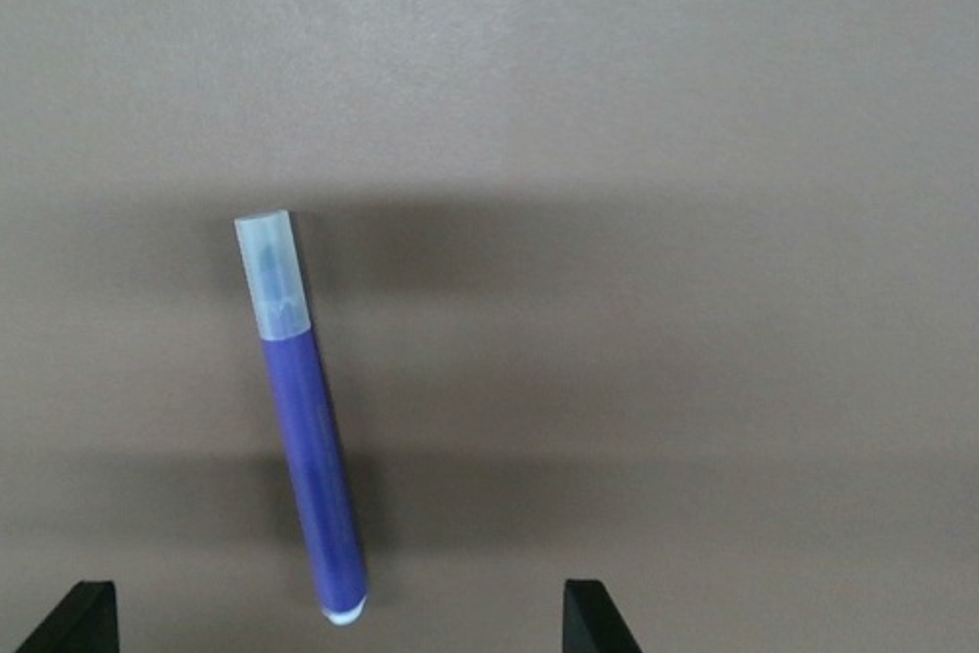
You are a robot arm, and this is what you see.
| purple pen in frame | 1 |
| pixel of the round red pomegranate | round red pomegranate not found |
